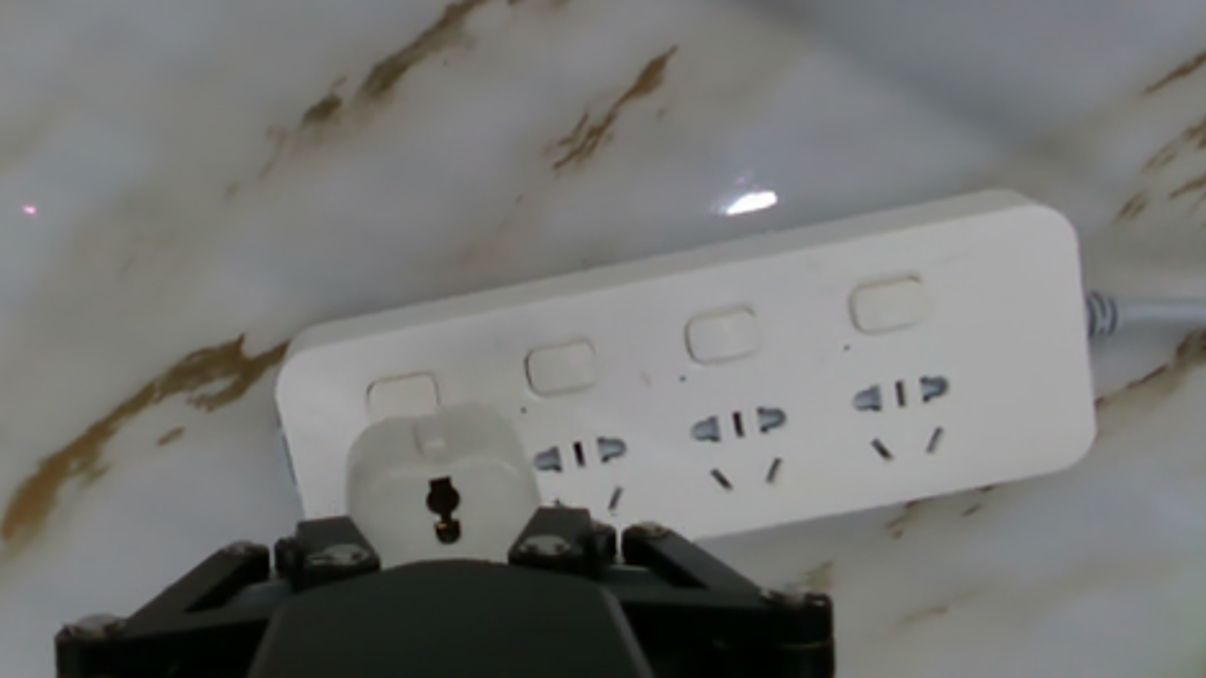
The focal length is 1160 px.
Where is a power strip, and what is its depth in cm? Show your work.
Pixel: (832, 368)
Edges: (664, 257), (718, 534)
Apparent size = √((718 - 664)² + (534 - 257)²) = 282 px
True size ≈ 7.7 cm
Depth = focal length · true size / apparent size = 1160 · 7.7 / 282 = 31.7 cm
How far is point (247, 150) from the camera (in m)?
0.320
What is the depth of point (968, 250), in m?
0.295
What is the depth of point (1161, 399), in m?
0.334
